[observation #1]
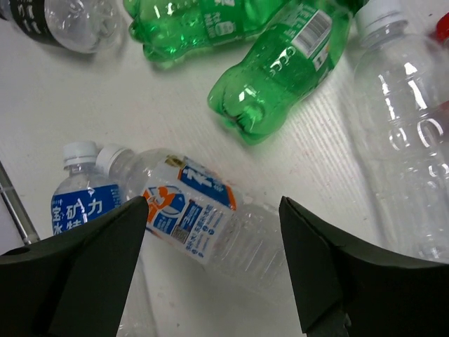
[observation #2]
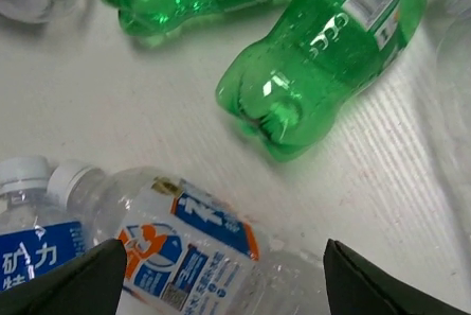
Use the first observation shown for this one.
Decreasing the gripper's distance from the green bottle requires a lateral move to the right.
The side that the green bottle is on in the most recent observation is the right.
